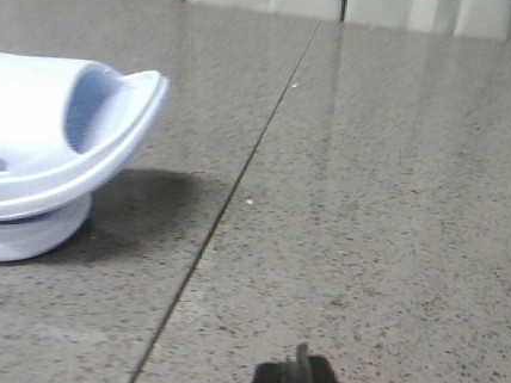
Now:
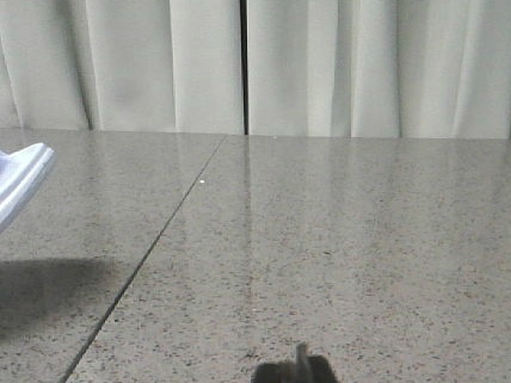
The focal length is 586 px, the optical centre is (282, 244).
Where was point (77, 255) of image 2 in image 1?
[176, 168]
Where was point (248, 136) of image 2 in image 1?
[345, 24]
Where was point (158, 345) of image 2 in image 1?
[252, 281]
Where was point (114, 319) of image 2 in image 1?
[213, 247]
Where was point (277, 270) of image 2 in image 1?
[365, 207]
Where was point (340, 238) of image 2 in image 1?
[430, 173]
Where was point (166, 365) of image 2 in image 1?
[260, 304]
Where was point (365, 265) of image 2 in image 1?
[453, 211]
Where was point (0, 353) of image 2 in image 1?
[116, 272]
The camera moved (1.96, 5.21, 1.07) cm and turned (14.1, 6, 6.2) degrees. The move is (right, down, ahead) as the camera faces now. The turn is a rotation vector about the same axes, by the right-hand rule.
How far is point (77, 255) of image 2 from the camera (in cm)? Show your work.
In image 1: (176, 168)
Lens distortion: small
Corrected for the turn = (176, 168) rotated by (-14.1, -6, -6.2) degrees = (111, 328)
Parallax in y = 328 - 255 = 73 px
Pixels from centre = 328 - 244 = 84 px
Depth = (focal length × move down - pixels from centre × move ahead) / parallax = (586 × 5.21 - 84 × 1.07) / 73 = (3053.06 - 89.88) / 73 = 2963.18 / 73 = 40.6 cm
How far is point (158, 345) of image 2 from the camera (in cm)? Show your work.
In image 1: (252, 281)
Lens distortion: small
Corrected for the turn = (252, 281) rotated by (-14.1, -6, -6.2) degrees = (199, 439)
Parallax in y = 439 - 345 = 94 px
Pixels from centre = 439 - 244 = 195 px
Depth = (focal length × move down - pixels from centre × move ahead) / parallax = (586 × 5.21 - 195 × 1.07) / 94 = (3053.06 - 208.65) / 94 = 2844.41 / 94 = 30.3 cm
